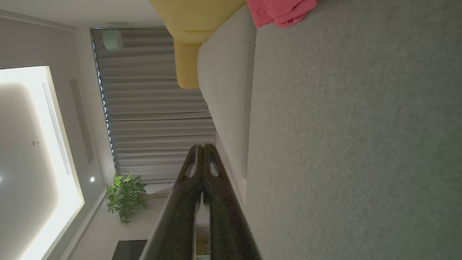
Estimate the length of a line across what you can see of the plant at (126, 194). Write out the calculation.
Actual span ≈ 70.1 cm
Edges: (107, 211), (141, 183)
Span in pixels = √((141 − 107)² + (211 − 183)²) = 44 px
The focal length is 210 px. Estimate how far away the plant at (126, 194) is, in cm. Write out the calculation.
Depth = focal length × actual span ÷ span in pixels = 210 × 70.1 ÷ 44 = 334.6 cm
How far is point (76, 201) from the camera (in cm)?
315.4
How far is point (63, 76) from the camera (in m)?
3.040
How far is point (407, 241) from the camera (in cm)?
10.7
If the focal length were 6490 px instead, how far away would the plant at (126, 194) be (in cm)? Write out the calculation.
Depth = focal length × actual span ÷ span in pixels = 6490 × 70.1 ÷ 44 = 10339.7 cm
